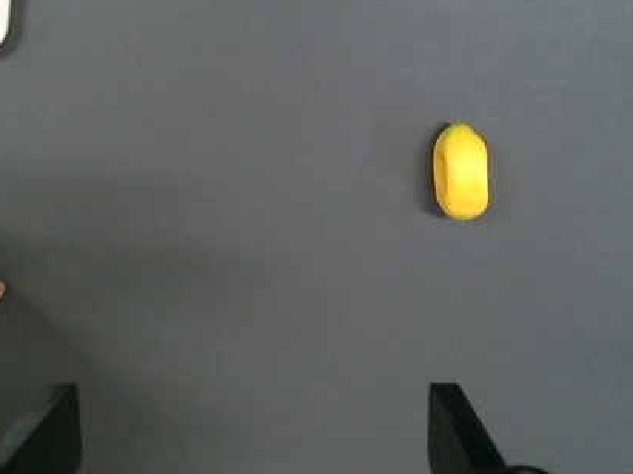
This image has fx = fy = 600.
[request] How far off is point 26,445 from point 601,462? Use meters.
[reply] 0.692 meters
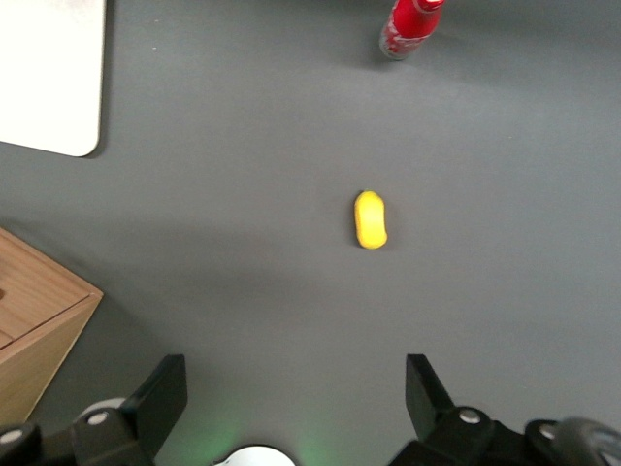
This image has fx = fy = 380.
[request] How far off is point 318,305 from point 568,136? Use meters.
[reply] 0.449 meters
